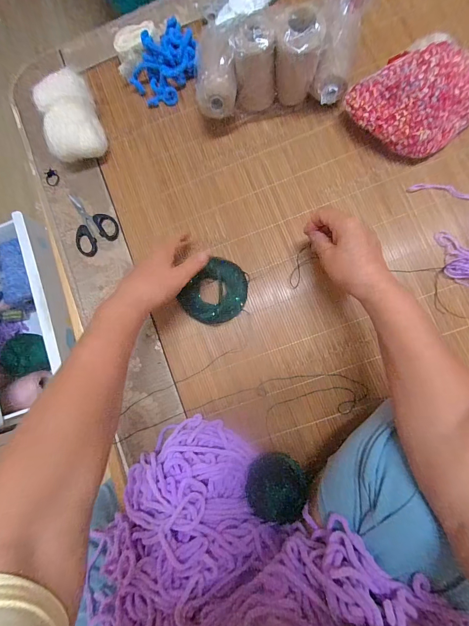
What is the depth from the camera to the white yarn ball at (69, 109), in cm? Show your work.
Edges: (53, 72), (83, 160)
True size across the view ≈ 14.7 cm
Size in the image = √((83 − 53)² + (160 − 72)²) = 93 px
Focal length ≈ 290 px
Depth = focal length × true size / size in the image = 290 × 14.7 / 93 = 45.8 cm
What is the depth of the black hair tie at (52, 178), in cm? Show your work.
Edges: (52, 168), (52, 187)
True size across the view ≈ 3.1 cm
Size in the image = 187 − 168 = 19 px
Depth = focal length × true size / size in the image = 290 × 3.1 / 19 = 47.3 cm
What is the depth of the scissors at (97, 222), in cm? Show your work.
Edges: (70, 195), (92, 257)
True size across the view ≈ 11.1 cm
Size in the image = √((92 − 70)² + (257 − 195)²) = 66 px
Depth = focal length × true size / size in the image = 290 × 11.1 / 66 = 48.8 cm
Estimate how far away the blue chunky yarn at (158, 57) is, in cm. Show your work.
Edges: (172, 17), (172, 106)
True size across the view ≈ 14.4 cm
Size in the image = 106 − 17 = 89 px
Depth = focal length × true size / size in the image = 290 × 14.4 / 89 = 46.9 cm
